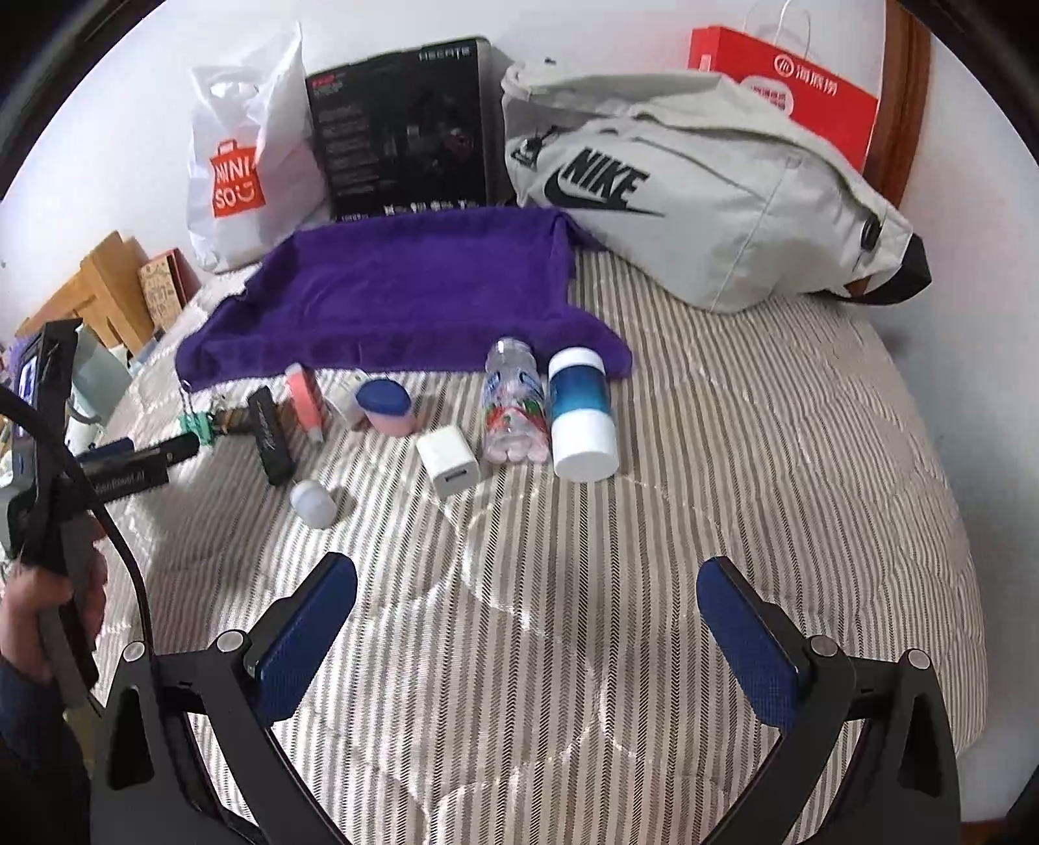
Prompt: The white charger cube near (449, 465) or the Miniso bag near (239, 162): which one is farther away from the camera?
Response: Miniso bag

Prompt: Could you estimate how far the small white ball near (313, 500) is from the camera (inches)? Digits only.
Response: 7.9

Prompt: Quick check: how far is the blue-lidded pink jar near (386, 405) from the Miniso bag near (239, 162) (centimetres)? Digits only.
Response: 39.9

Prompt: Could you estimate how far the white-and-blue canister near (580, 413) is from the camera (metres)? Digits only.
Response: 0.214

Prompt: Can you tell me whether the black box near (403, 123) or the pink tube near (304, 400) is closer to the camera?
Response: pink tube

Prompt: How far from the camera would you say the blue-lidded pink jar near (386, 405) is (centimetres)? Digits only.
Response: 22.4

